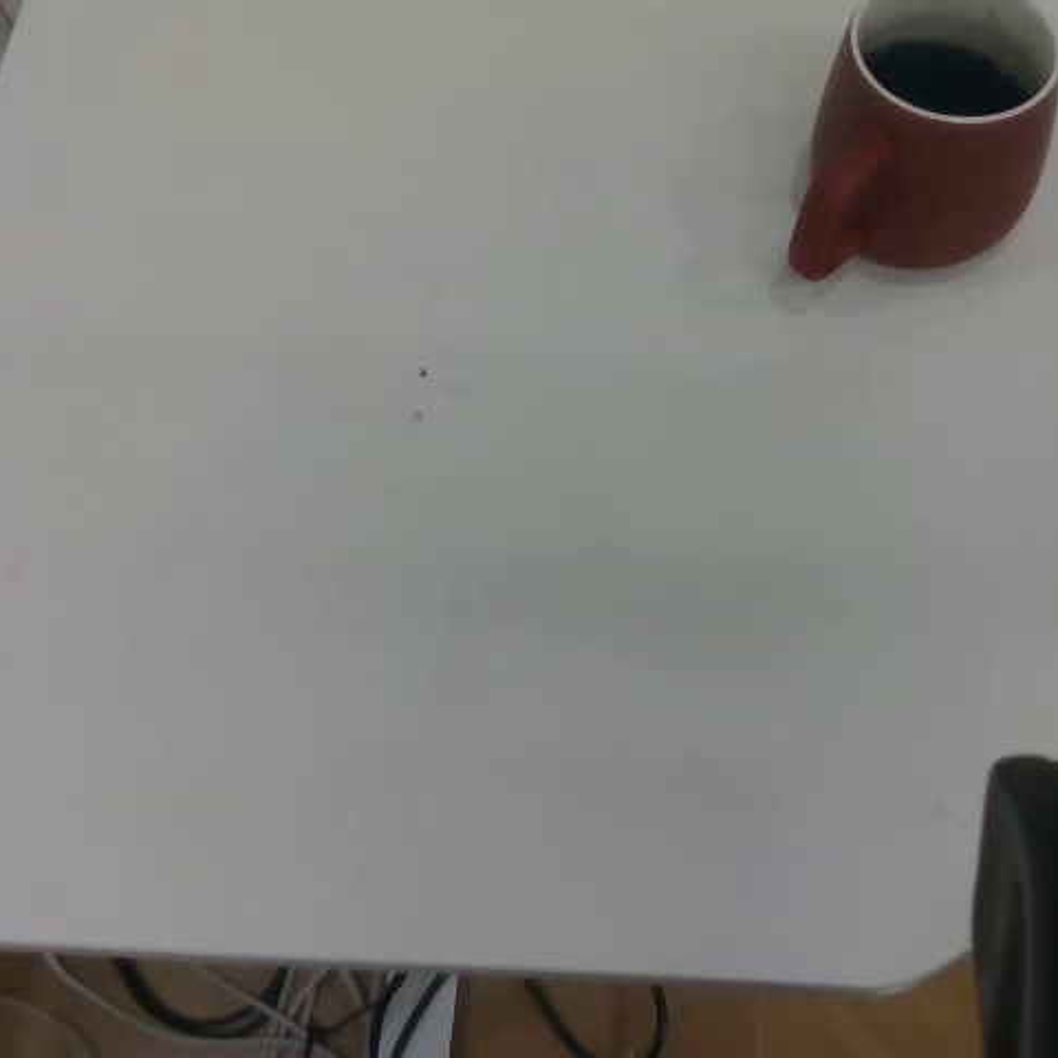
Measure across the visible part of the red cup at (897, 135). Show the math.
Actual size ≈ 9.1 cm
Edge pixels: (815, 119), (1044, 166)
Apparent size = √((1044 - 815)² + (166 - 119)²) = 234 px
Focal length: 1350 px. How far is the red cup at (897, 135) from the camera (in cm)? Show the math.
Distance from the camera = focal length · actual size / apparent size = 1350 · 9.1 / 234 = 52.5 cm
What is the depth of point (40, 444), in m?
0.525
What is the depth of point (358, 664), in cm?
48.6
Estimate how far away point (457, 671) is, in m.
0.485
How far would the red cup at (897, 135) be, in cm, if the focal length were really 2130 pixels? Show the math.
Distance from the camera = focal length · actual size / apparent size = 2130 · 9.1 / 234 = 82.8 cm
